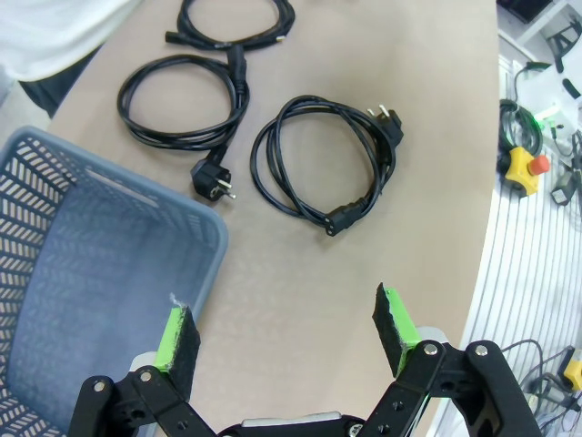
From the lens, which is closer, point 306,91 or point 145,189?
point 145,189

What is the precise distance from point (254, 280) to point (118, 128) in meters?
0.244

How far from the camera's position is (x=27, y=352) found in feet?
0.908

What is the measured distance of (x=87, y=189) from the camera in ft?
1.061

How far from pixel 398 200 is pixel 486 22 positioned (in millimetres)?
496

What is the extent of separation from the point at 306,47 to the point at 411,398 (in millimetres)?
444

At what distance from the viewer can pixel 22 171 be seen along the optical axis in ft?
0.763

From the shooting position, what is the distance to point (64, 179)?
11.79 inches

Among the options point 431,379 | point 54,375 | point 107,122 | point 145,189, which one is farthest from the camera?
point 107,122

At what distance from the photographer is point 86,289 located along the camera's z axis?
30.8cm

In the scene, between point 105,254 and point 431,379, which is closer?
point 431,379

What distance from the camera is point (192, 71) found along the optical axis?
37.9 cm

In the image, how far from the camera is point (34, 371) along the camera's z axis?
0.274 meters

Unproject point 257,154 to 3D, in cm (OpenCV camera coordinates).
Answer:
(-4.0, -7.9, 37.1)

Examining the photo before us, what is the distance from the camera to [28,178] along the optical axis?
0.245 m

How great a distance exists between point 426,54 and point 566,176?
0.536 m

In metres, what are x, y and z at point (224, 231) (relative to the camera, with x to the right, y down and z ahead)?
(-0.047, 0.006, 0.221)

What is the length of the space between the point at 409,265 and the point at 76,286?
38.5 centimetres

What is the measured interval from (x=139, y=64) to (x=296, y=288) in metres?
0.349

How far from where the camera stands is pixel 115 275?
1.041 ft

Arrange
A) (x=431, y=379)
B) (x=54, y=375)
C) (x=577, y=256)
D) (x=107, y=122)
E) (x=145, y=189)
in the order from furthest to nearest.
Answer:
(x=577, y=256)
(x=107, y=122)
(x=54, y=375)
(x=145, y=189)
(x=431, y=379)

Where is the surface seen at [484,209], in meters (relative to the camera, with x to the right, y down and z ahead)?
(0.270, -0.019, 0.411)

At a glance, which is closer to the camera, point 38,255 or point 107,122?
point 38,255
